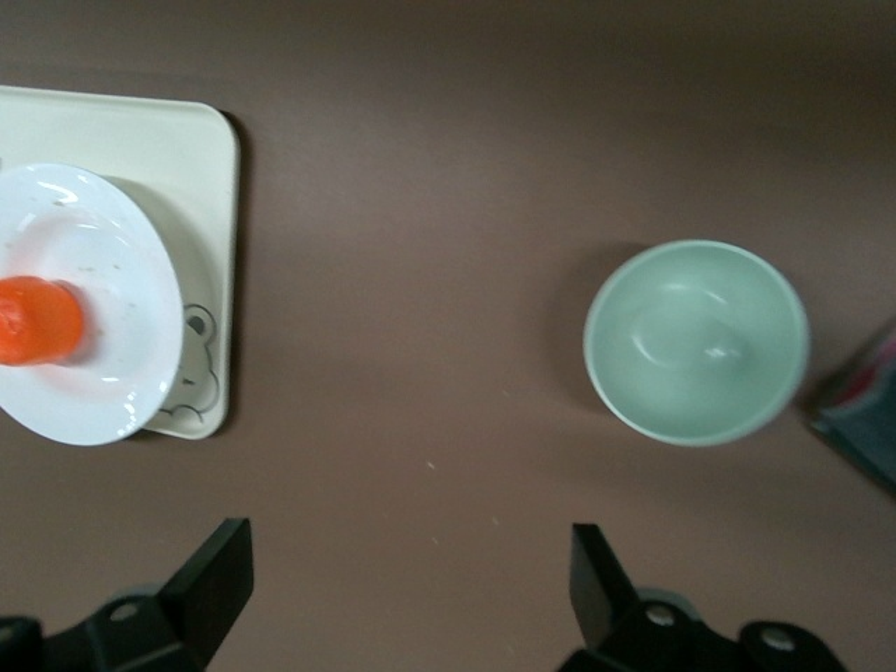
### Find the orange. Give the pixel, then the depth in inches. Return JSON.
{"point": [35, 319], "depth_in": 16}

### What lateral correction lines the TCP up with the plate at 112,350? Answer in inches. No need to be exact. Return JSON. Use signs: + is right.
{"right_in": -11}

